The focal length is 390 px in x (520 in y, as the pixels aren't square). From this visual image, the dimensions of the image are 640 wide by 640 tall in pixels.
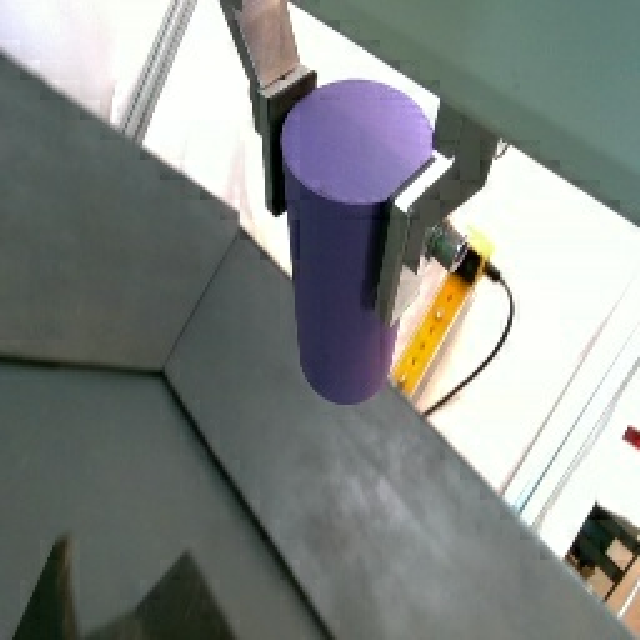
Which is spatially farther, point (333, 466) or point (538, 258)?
point (538, 258)

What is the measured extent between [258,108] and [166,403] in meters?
0.368

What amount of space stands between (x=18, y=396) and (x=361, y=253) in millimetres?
329

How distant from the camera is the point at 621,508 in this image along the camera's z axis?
0.443 meters

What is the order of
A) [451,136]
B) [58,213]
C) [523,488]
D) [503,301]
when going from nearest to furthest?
[451,136], [58,213], [523,488], [503,301]

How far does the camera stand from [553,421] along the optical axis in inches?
17.78

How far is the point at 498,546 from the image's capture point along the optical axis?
0.383m

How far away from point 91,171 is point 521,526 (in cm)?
52.3

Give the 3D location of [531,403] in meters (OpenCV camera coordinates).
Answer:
(0.277, 0.077, 0.492)

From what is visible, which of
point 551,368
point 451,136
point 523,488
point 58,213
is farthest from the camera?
point 551,368

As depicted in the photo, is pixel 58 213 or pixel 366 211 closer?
pixel 366 211

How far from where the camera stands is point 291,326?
1.683ft

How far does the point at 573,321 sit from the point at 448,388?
163mm

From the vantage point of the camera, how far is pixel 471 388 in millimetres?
524

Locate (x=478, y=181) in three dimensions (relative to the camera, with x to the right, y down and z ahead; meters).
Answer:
(0.041, -0.026, 0.095)

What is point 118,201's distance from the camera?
0.434 m

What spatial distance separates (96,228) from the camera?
40.8 centimetres

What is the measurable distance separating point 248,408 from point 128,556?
0.186m

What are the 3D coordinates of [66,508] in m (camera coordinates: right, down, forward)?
(-0.175, 0.099, 0.275)

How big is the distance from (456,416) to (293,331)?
237 mm

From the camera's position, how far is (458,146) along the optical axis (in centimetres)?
9.5

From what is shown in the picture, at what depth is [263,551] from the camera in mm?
374

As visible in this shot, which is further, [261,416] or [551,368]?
[551,368]
